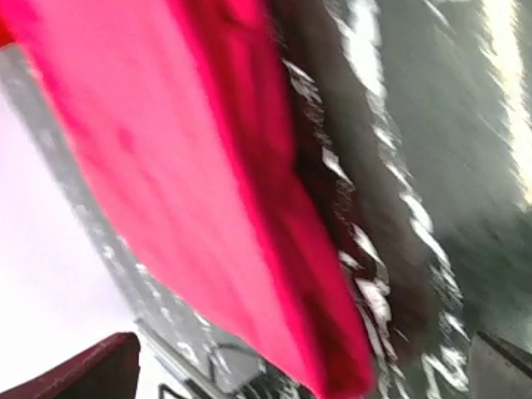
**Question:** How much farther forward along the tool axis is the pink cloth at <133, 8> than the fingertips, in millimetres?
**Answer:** I'd say 134 millimetres.

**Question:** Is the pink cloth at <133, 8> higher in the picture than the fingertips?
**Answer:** Yes.

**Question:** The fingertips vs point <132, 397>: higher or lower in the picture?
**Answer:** The fingertips are higher in the picture.

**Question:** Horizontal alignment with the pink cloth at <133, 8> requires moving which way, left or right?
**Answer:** From what I can see, left.

